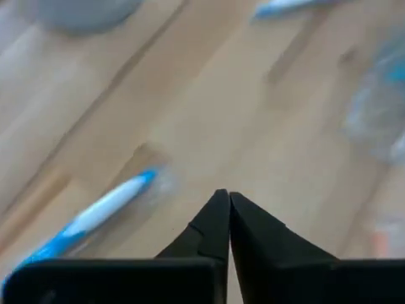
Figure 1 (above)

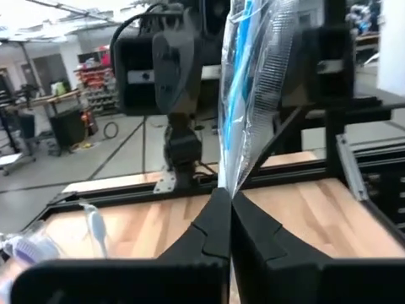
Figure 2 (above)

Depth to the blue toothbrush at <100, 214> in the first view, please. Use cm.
18.2

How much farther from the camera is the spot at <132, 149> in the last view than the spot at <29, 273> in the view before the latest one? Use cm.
371.4

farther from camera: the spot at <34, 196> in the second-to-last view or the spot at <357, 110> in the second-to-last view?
spot at <357, 110> in the second-to-last view

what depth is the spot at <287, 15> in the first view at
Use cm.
23.4

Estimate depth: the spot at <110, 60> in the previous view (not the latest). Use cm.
21.5

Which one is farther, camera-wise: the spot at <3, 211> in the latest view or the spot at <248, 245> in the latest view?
spot at <3, 211> in the latest view

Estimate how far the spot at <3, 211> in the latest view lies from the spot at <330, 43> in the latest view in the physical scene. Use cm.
325.7

